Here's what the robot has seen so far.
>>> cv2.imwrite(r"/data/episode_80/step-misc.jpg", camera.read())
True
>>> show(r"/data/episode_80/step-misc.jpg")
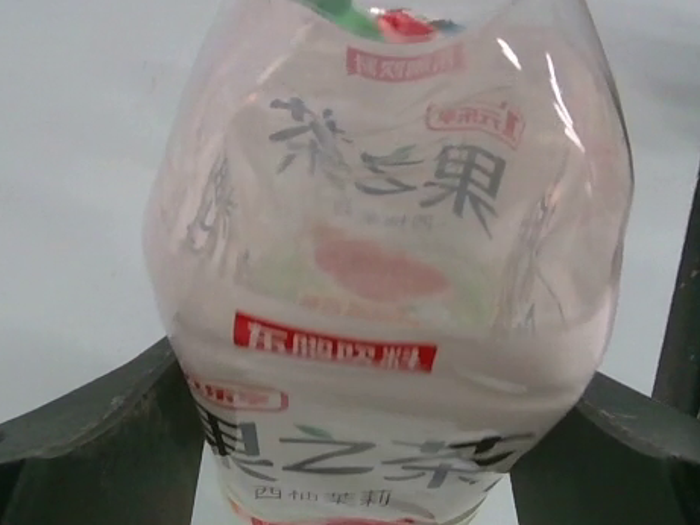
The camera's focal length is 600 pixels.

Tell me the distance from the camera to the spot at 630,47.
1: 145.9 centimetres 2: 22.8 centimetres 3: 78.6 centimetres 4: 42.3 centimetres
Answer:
4
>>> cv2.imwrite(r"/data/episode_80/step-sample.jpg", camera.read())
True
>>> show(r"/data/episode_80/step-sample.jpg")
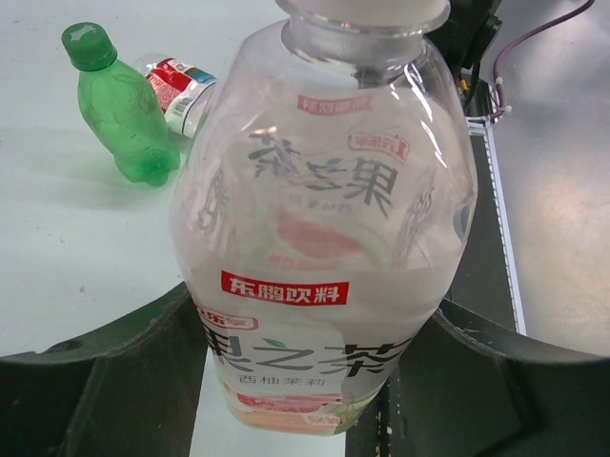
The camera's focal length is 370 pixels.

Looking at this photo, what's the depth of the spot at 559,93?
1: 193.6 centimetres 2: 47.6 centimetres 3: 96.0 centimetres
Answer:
2
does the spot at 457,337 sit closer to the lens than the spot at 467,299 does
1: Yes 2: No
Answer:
1
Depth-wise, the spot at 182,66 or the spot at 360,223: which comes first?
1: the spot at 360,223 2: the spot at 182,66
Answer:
1
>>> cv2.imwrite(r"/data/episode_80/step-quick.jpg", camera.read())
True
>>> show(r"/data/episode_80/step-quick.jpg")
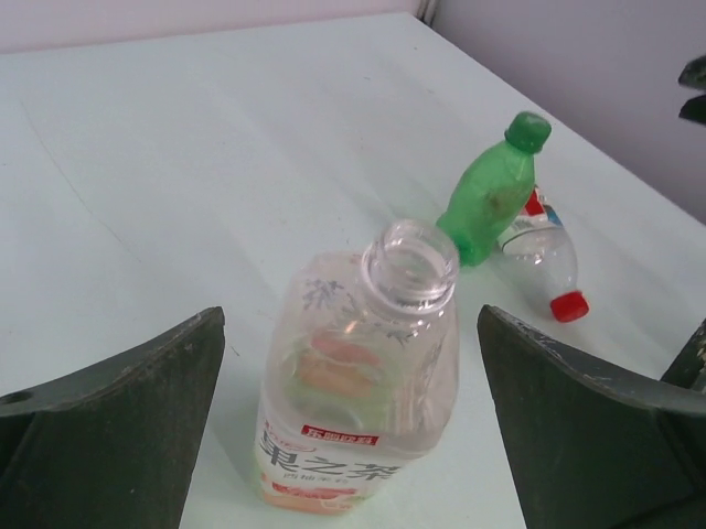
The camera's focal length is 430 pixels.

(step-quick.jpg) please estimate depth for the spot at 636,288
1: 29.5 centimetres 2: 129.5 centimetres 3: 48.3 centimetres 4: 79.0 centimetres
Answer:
3
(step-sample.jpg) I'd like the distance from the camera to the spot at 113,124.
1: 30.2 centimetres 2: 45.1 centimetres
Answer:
1
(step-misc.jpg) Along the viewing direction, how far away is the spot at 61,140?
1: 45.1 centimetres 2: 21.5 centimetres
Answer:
1
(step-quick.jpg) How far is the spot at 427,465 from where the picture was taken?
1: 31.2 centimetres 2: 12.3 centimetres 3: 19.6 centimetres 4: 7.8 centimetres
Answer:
1
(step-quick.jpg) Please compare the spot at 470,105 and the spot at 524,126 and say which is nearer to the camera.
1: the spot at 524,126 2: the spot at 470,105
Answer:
1
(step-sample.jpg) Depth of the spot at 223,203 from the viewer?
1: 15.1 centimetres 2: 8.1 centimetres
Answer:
2
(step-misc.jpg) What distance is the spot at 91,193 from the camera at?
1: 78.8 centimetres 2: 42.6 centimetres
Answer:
2
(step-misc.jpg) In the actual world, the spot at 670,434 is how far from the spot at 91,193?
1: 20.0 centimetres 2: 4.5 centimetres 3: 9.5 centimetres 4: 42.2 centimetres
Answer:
4
